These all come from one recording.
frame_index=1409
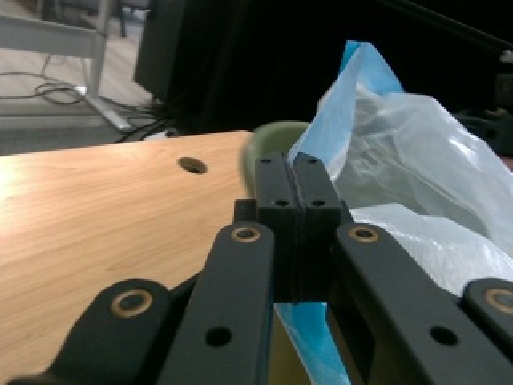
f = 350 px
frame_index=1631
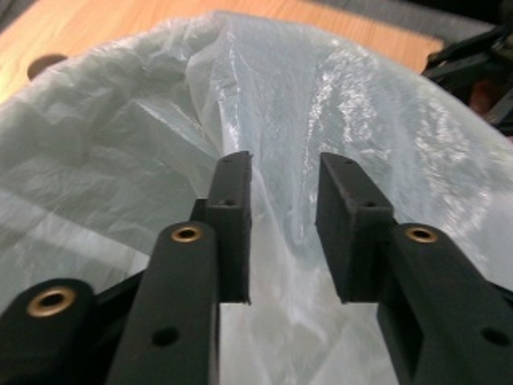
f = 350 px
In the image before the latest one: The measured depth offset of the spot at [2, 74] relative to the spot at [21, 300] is 158 centimetres.
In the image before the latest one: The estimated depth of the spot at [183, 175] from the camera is 53 centimetres.
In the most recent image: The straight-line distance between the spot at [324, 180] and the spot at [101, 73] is 11 centimetres.
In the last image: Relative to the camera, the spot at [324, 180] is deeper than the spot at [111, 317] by 3 centimetres.
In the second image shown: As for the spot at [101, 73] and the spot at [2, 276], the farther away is the spot at [101, 73].
